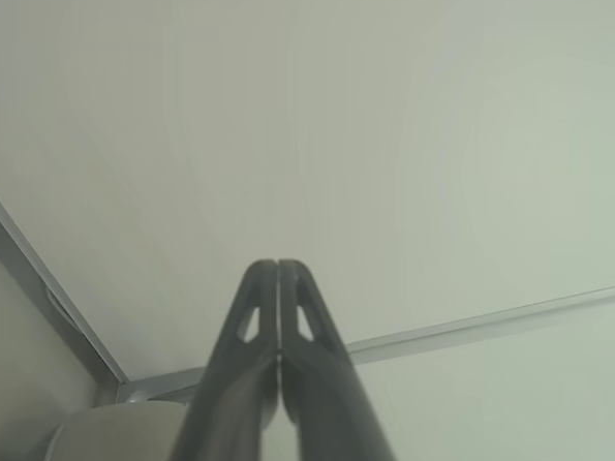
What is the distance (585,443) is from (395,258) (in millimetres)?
669

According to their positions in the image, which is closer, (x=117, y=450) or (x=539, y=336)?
(x=117, y=450)

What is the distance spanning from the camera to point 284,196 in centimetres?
73.1

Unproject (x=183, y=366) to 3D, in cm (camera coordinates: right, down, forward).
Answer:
(-24.5, 26.7, 99.6)

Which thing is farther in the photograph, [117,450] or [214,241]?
[214,241]

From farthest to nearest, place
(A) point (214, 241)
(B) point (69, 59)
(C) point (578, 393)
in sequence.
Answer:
(C) point (578, 393), (A) point (214, 241), (B) point (69, 59)

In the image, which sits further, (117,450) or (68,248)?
(68,248)

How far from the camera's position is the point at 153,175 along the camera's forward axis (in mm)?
704

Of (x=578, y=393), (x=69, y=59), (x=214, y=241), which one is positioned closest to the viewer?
(x=69, y=59)

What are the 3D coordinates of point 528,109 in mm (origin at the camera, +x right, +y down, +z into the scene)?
(277, -153, 641)

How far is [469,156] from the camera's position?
27.11 inches

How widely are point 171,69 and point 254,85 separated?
0.342 ft

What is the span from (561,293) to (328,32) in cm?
58.3

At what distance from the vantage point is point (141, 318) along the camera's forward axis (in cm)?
90.3

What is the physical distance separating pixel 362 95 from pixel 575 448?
3.052ft

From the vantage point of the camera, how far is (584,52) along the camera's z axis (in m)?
0.593

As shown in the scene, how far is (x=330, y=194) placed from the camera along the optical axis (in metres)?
0.728

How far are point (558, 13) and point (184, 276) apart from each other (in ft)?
2.111

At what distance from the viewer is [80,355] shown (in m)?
0.957

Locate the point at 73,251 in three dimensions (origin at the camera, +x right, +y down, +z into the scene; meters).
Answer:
(-0.375, 0.035, 0.794)

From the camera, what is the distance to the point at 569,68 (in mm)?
606

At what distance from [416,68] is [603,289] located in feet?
1.694

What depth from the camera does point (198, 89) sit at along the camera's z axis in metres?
0.623
